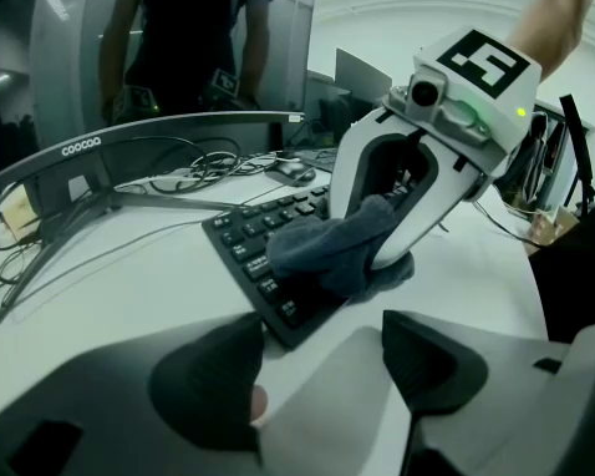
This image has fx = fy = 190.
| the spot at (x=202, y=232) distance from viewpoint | 20cm |
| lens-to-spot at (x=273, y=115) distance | 26cm |
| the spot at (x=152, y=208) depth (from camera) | 24cm |
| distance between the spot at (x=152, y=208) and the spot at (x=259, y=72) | 25cm |
